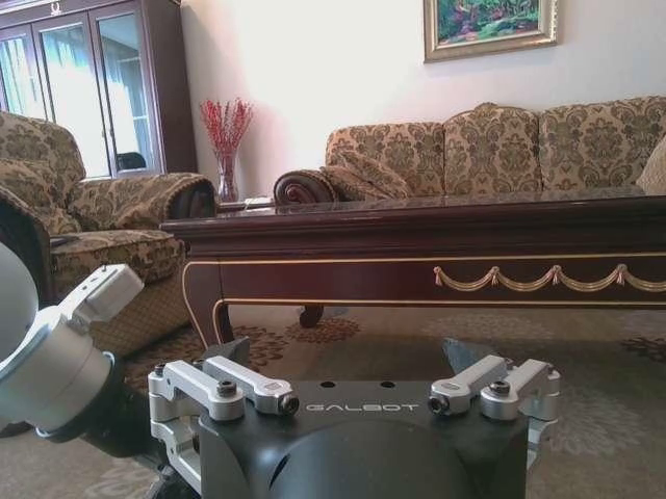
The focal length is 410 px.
[request] Does the spot at pixel 172,209 or the table at 416,224 sit farther from the camera?
[reply] spot at pixel 172,209
[request] What depth does the camera see the spot at pixel 380,17 at (cm)?
[reply] 270
[request] From the camera, how far is the spot at pixel 347,63 (cm)?
[reply] 281
[request] What's the depth to the spot at pixel 131,351 (cm)?
[reply] 139
[request] Figure out whether the spot at pixel 175,176 or the spot at pixel 611,333 is nearer the camera.
[reply] spot at pixel 611,333
[request] please estimate depth for the spot at pixel 175,313
Report lengths in cm.
[reply] 161
[request] Between the spot at pixel 347,63 and the table at 416,224, how far is it (cm)?
[reply] 236
[request] Length of the straight line joining the spot at pixel 175,176 and the spot at pixel 131,351 (cm)?
[reply] 74
